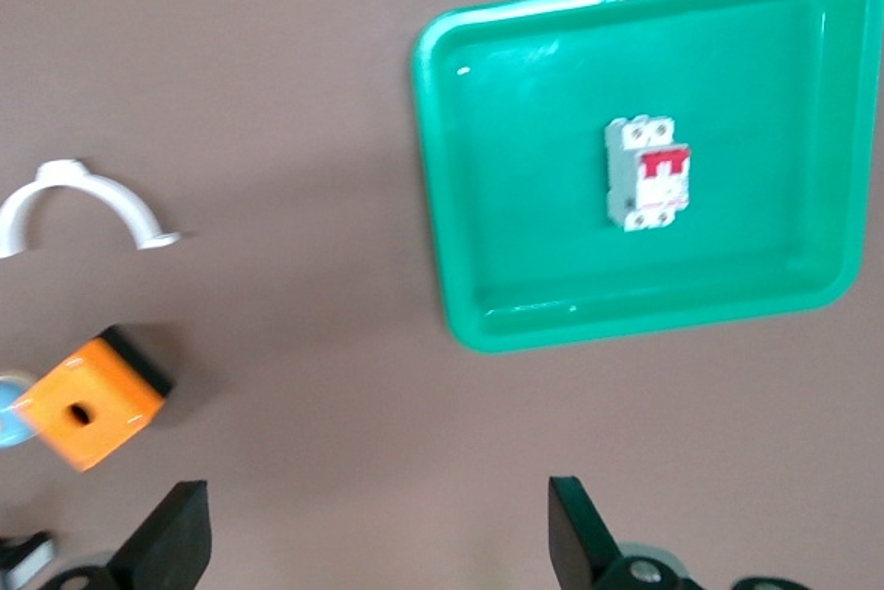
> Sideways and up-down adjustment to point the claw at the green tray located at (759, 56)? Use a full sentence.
In the wrist camera view, aligning the jaws with the green tray takes a move of 27.3 centimetres right and 19.4 centimetres up.
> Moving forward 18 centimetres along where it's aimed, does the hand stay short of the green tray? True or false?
true
